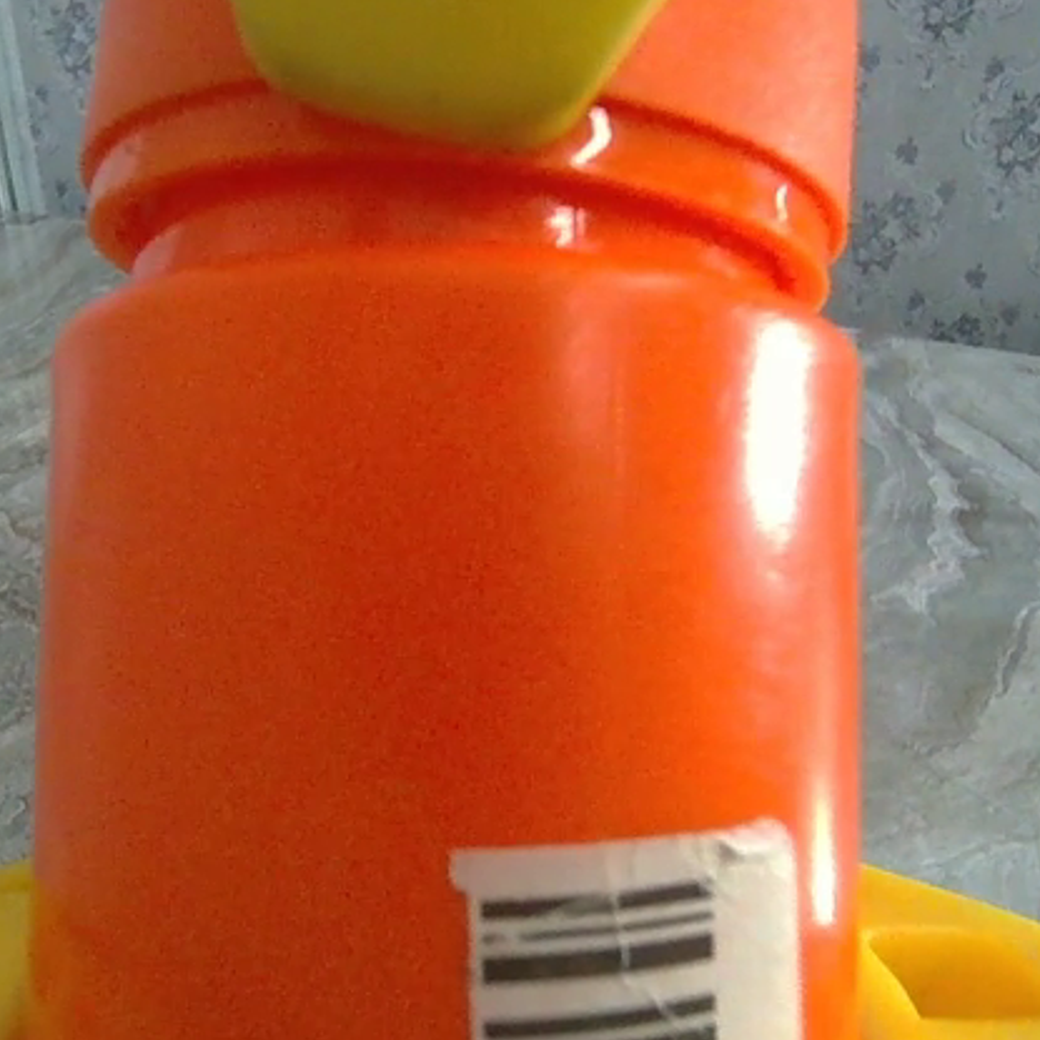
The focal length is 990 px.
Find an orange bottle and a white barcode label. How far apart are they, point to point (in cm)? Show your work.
Orange bottle: at (449, 675), depth ≈ 4.7 cm
White barcode label: at (632, 993), depth ≈ 4.7 cm
Difference across the image ≈ 1.8 cm
Depth difference = 4.7 - 4.7 = 0.0 cm
Straight-line distance = sqrt(difference across the image^2 + depth difference^2) = sqrt(1.8^2 + 0.0^2) = 1.8 cm
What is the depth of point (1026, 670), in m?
0.319
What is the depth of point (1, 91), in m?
0.665
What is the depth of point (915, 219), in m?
0.567
